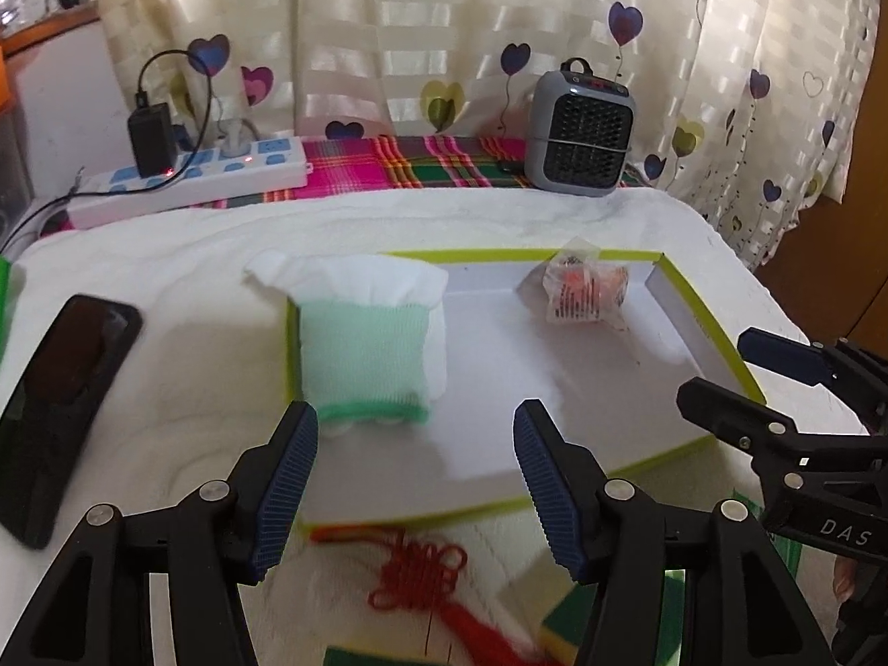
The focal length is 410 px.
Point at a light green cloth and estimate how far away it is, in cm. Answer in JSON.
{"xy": [364, 368], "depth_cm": 19.9}
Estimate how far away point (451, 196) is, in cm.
38.2
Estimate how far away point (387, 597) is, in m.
0.141
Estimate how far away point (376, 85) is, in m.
0.415
